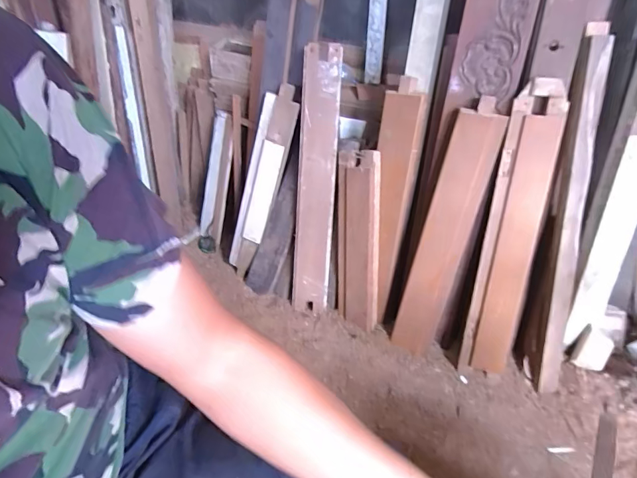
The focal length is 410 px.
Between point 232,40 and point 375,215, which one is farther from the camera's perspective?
point 232,40

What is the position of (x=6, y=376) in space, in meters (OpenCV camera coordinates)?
(-0.178, 0.079, 0.236)

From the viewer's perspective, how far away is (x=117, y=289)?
0.287 m

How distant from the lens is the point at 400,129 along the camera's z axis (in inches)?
55.69

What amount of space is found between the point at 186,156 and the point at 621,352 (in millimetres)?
1969

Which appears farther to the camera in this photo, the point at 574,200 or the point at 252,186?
the point at 252,186

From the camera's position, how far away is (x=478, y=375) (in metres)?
1.361

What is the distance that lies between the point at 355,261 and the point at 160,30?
1205 mm

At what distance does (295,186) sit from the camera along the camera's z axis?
5.035ft

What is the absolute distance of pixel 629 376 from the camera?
137.8cm

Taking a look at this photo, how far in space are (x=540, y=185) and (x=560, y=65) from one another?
32.5 cm

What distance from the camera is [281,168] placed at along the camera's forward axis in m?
1.510

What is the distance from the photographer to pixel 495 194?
1241mm

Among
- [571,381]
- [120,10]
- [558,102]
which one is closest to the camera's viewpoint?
[558,102]

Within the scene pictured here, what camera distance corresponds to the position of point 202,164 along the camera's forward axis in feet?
6.529

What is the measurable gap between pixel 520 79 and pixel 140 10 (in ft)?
4.425

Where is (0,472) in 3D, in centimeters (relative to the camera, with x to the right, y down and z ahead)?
(-20.2, 14.9, 26.4)

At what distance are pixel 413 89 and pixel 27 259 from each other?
4.351ft

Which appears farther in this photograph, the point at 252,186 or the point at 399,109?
the point at 252,186

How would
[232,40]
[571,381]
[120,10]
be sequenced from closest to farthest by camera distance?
[571,381]
[120,10]
[232,40]

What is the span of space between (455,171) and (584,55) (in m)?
0.426

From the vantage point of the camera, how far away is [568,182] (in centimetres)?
116.2

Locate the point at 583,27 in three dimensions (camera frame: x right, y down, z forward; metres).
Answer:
(0.676, -0.539, 1.056)
